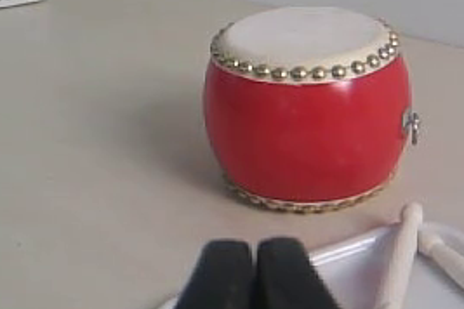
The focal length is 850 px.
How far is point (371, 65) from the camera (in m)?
0.523
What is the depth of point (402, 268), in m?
0.468
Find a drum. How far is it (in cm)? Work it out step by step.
Position in the image: (311, 120)
Edges: (204, 109), (410, 109)
Apparent size = 410 − 204 = 206 px
Physical size ≈ 13.4 cm
Depth = focal length × physical size ÷ apparent size = 850 × 13.4 ÷ 206 = 55.3 cm
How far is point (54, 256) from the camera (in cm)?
53.2
